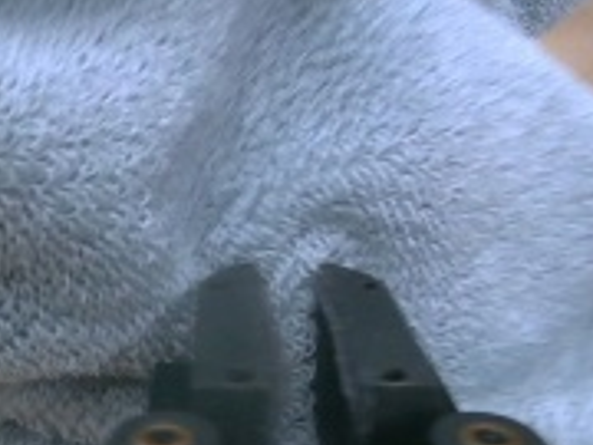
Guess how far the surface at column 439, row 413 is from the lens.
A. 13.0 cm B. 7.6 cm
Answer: B
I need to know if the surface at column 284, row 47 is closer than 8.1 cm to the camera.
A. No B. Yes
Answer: A
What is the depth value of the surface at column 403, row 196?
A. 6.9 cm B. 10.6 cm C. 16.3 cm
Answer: B
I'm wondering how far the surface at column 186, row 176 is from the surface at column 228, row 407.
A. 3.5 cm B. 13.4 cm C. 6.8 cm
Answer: A
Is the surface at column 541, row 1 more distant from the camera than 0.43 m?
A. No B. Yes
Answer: A
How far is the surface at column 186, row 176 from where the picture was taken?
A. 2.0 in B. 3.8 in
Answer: B
